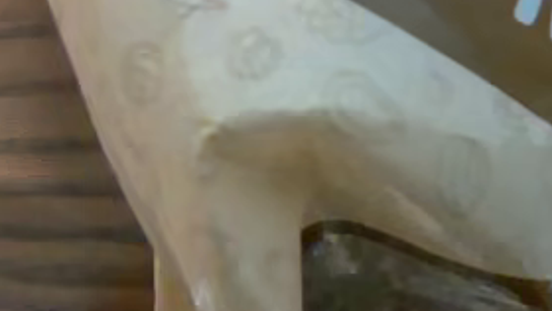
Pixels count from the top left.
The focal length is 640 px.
Range to point (483, 176)? No need to be exact. Reply in plain English. 0.09 metres or so.
Work out how far point (105, 182) is from the camera's viewpoint. No need to be exact. Reply in plain English. Looks like 0.12 metres.
how about point (521, 288), is it farther than 0.2 metres from the camera No.
From the viewpoint of this shot, is point (527, 22) under 0.05 metres away? No.
For this image, determine the depth of point (541, 178). No need to be exact. Reply in plain English. 0.09 metres from the camera.
